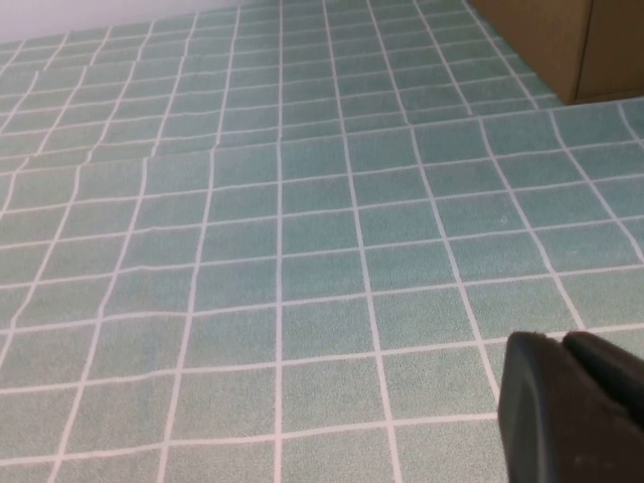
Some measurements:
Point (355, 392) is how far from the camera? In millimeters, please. about 270 mm
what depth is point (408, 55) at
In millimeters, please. about 542 mm
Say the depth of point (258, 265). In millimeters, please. about 343 mm
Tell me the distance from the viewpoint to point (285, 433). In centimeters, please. about 25.8 cm
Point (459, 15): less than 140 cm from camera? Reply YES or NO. YES
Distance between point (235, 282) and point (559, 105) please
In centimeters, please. about 27.3 cm
